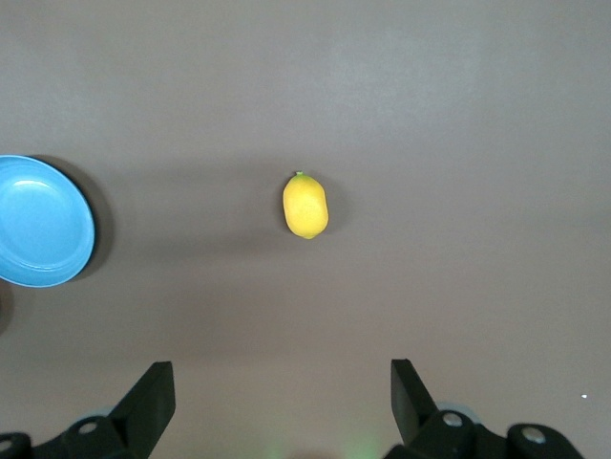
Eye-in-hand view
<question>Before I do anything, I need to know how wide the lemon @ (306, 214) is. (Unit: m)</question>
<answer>0.058</answer>
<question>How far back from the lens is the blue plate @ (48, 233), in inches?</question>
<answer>21.5</answer>
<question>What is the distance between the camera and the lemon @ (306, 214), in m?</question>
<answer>0.485</answer>
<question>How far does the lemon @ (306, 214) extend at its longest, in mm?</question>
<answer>92</answer>
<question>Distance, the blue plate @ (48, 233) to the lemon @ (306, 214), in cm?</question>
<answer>39.1</answer>
